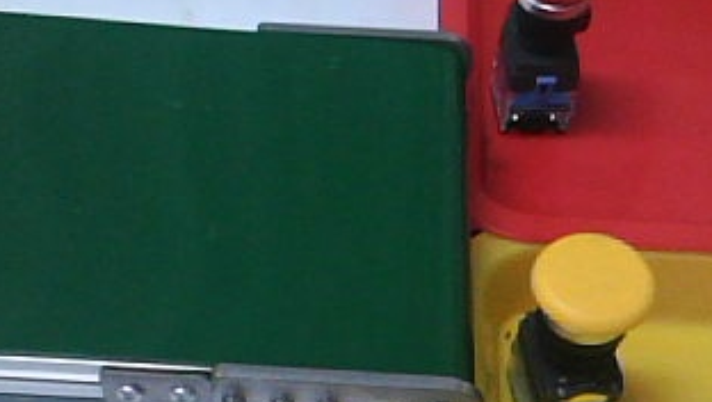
would the yellow button be more than 80 mm across
Nope.
i need the depth for the yellow button
Measure in mm. A rough figure will do.
343 mm.
